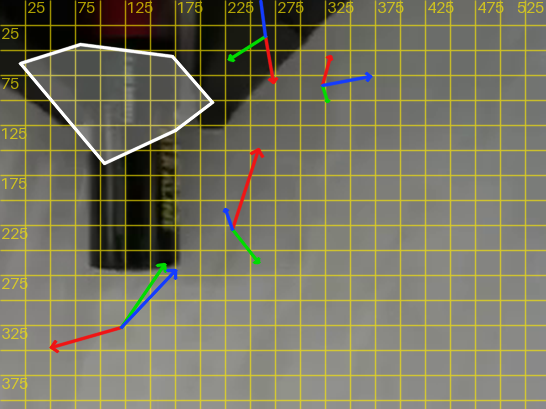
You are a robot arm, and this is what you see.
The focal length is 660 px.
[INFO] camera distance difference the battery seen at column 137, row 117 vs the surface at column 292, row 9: 0.8 inches.
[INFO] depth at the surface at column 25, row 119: 3.9 inches.
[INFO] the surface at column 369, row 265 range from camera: 4.0 inches.
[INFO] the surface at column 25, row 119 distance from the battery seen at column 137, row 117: 0.8 inches.
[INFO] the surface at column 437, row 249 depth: 4.1 inches.
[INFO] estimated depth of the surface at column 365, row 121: 4.1 inches.
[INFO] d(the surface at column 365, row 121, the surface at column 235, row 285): 1.3 inches.
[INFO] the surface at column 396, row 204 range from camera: 4.1 inches.
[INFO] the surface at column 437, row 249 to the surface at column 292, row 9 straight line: 2.0 inches.
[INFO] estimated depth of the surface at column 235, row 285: 4.0 inches.
